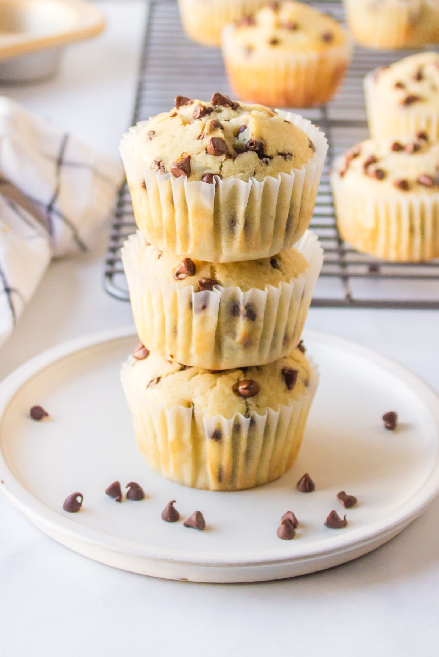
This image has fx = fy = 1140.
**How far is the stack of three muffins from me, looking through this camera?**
0.385 m.

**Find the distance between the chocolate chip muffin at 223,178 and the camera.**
0.369 m.

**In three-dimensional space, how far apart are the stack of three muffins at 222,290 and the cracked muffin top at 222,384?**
0.039 m.

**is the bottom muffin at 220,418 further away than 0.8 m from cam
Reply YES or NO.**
NO.

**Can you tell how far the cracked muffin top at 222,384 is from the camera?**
0.405 m.

